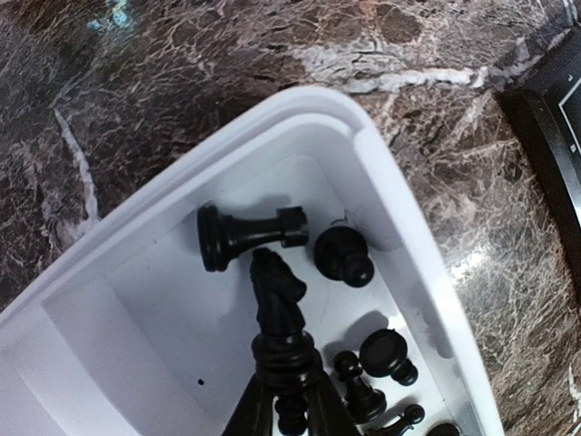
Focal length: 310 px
1. From the spot at <260, 85>, how far is the knight at pixel <277, 291>?
About 6.0 centimeters.
2. From this vantage point, how far off is the knight at pixel <277, 291>?
About 8.0 centimeters.
3. At what distance from the camera does the spot at <44, 175> appear?
About 9.0 centimeters.
4. How far from the camera would you say the spot at <60, 60> is?
About 8.6 centimeters.
5. Depth to the spot at <147, 52>, please.
About 8.7 centimeters.
6. From where this photo was taken, how far away is the spot at <462, 229>?
About 9.5 centimeters.
